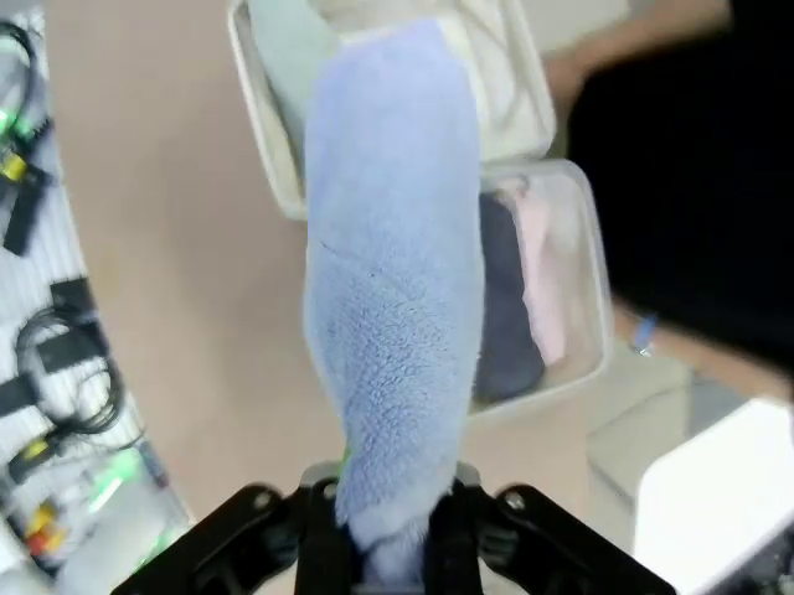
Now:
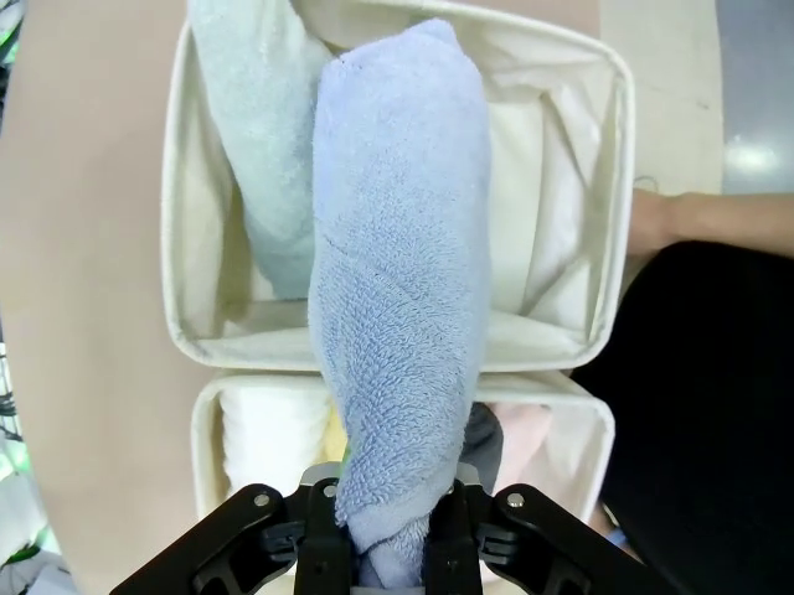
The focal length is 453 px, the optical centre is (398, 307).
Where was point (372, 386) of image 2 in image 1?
moved
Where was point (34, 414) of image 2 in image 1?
[147, 378]
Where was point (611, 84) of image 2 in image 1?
out of view
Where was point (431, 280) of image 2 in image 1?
moved
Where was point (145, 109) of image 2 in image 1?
[184, 100]
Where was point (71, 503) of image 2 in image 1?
[197, 451]
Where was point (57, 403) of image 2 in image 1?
[168, 355]
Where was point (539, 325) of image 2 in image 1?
[508, 133]
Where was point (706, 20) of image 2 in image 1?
out of view
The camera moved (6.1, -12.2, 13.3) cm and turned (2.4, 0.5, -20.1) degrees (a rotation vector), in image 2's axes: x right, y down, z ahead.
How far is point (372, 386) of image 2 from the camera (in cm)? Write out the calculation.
Match in image 1: it moved, so can't triangulate
Estimated depth ≈ 10.5 cm
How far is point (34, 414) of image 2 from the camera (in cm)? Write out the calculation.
Match in image 1: (147, 378)
Lens distortion: too large to triangulate
Estimated depth ≈ 36.9 cm
